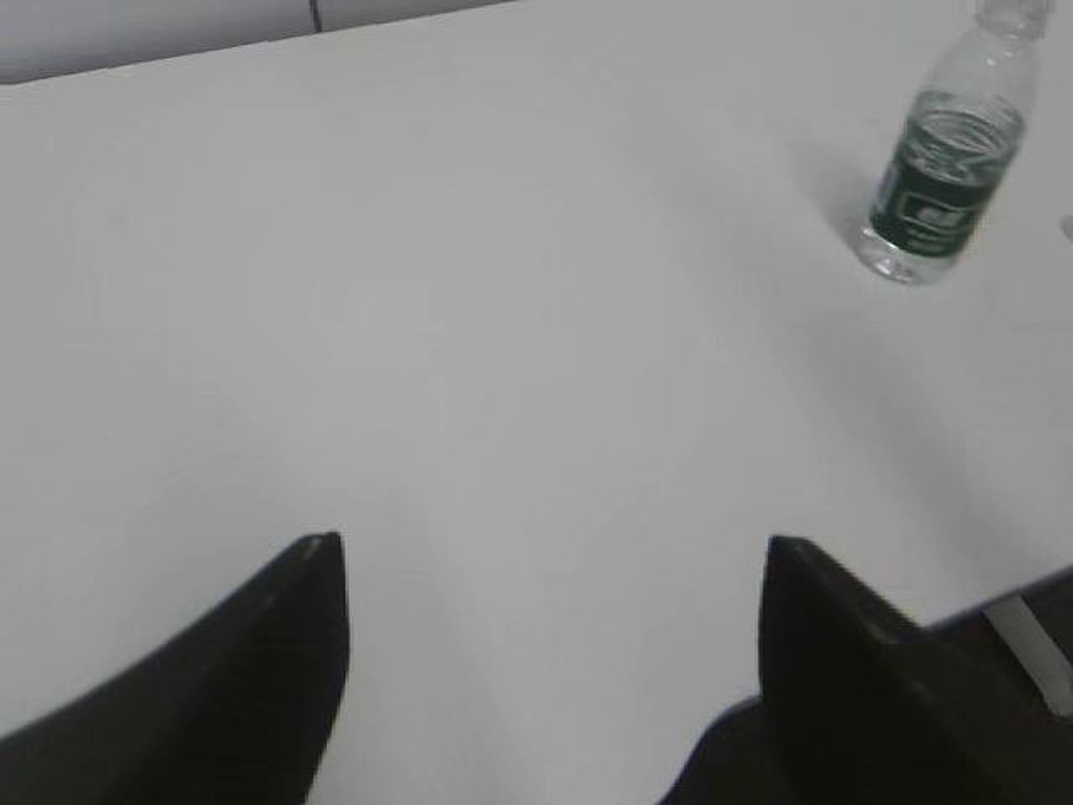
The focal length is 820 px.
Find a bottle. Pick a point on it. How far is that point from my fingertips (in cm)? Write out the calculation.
Where the fingertips would meet: pixel (552, 592), depth ≈ 12.0 cm
Bottle: pixel (943, 160), depth ≈ 45.2 cm
Ahead = object depth − fingertip depth = 45.2 − 12.0 = 33.2 cm
Right of the fingertips ≈ 21.8 cm
Down from the fingertips ≈ -14.8 cm
Straight-line distance = √(ahead² + right² + down²) = √(33.2² + 21.8² + (-14.8)²) = 42.4 cm
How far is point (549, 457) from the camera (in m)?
0.42
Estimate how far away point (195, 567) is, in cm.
37.7
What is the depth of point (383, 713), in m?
0.34
